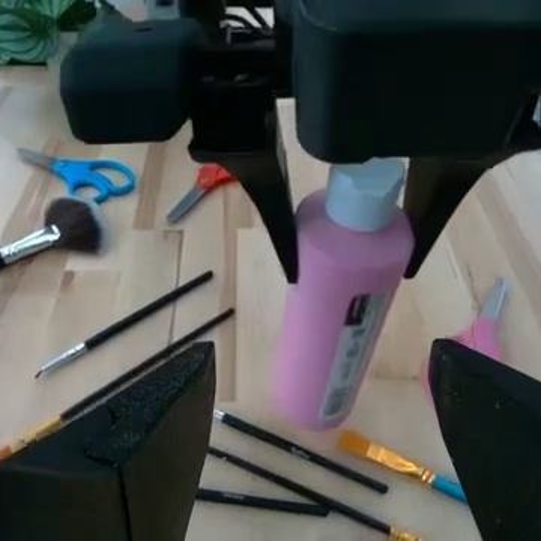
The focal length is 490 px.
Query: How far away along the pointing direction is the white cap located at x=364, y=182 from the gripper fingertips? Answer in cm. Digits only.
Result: 7.5
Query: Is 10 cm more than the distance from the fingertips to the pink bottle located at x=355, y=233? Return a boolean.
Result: True
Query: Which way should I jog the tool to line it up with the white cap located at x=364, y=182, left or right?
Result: right
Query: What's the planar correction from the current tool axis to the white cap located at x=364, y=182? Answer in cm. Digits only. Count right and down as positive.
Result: [1.9, -2.7]
